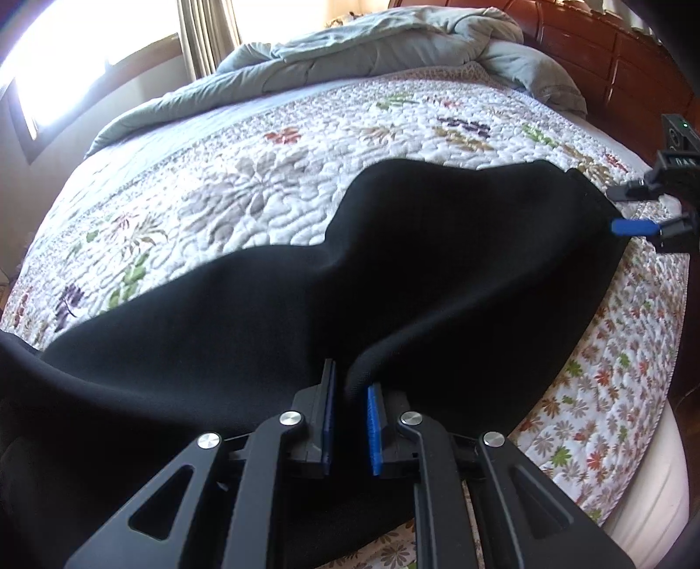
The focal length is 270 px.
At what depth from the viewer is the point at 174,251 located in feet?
0.680

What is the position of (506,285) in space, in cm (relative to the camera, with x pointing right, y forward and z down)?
(8.4, 12.7, -0.7)

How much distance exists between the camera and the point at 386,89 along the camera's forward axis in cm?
46.0

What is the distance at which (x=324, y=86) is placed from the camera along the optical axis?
569mm

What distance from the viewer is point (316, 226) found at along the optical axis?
0.667 feet

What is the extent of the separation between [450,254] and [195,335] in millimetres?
151

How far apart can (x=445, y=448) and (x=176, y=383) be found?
141 millimetres

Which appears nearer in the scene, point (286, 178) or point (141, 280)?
point (141, 280)

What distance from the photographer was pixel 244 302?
140 millimetres

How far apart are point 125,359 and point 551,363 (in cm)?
27.6

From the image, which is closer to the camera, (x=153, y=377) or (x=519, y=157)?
(x=153, y=377)

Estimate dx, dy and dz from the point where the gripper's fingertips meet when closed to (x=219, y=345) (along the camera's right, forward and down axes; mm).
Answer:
(-71, 2, -8)

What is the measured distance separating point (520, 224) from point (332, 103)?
0.472 m

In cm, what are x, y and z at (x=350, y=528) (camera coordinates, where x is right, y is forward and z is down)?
(0.0, 8.8, 10.4)

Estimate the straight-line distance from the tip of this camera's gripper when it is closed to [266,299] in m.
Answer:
0.056

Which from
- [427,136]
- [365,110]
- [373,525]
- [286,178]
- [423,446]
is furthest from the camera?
[365,110]

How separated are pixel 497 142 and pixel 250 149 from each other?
1.150 ft

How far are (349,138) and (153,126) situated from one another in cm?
99.9

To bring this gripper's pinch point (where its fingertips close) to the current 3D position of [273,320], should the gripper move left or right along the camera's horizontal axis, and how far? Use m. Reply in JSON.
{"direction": "left", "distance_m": 0.039}

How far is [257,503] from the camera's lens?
42mm

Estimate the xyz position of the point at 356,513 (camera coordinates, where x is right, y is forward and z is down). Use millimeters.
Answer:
(3, 93, 97)

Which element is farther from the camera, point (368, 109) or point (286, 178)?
point (368, 109)

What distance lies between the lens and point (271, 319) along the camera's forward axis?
0.133 metres

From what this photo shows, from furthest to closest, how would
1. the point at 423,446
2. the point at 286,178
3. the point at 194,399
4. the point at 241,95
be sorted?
the point at 241,95
the point at 286,178
the point at 194,399
the point at 423,446

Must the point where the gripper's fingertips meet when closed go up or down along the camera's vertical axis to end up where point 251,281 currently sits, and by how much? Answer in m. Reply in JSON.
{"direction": "up", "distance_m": 0.044}

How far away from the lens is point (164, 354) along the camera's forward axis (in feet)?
0.438

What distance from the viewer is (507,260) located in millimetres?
134
